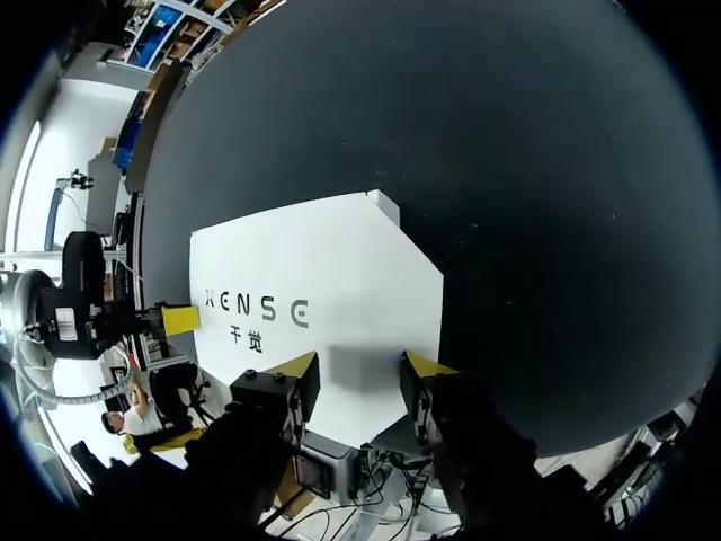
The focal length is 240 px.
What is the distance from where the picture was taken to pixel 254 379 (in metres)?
0.08

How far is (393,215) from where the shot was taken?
0.427 ft

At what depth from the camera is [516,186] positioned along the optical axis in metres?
0.11

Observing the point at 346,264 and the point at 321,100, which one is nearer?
the point at 346,264

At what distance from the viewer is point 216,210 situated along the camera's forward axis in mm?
236

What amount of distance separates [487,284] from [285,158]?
18.7 cm

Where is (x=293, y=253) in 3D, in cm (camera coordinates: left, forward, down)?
(3.9, 12.9, -1.0)

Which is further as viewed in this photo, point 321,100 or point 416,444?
point 321,100

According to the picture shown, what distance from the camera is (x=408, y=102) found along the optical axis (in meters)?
0.14

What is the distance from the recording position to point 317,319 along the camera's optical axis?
123 millimetres

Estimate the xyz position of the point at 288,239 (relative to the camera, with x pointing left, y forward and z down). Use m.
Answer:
(0.043, 0.131, -0.018)

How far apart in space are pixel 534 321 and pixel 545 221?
5.7 centimetres

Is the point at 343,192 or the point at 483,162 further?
the point at 343,192

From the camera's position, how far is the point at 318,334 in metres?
0.12

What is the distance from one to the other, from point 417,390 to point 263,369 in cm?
11.2

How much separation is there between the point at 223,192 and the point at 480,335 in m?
0.28

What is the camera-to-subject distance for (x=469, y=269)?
0.12 m
